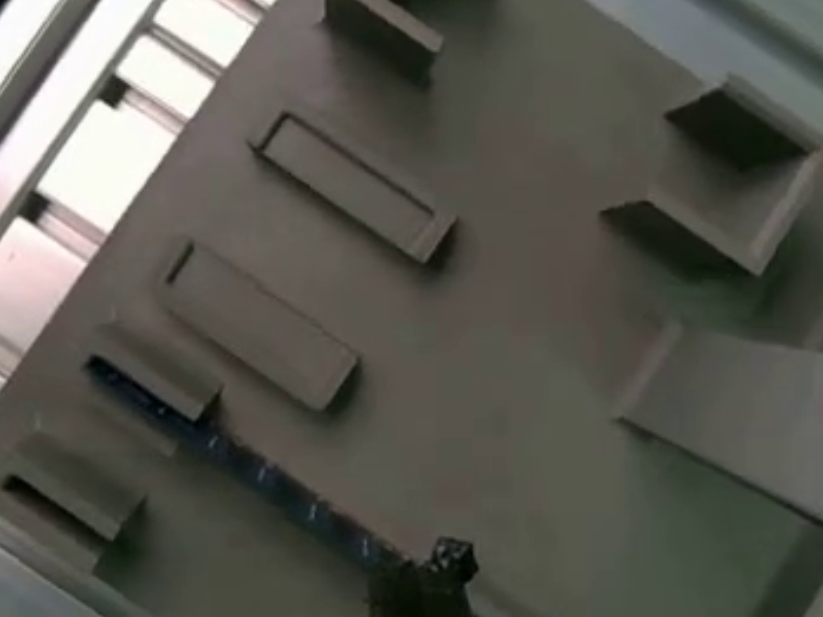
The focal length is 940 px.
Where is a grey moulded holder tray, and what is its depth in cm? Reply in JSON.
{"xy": [355, 334], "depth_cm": 25.9}
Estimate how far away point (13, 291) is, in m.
0.264
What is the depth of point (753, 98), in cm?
22.4
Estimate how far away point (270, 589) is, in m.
0.257
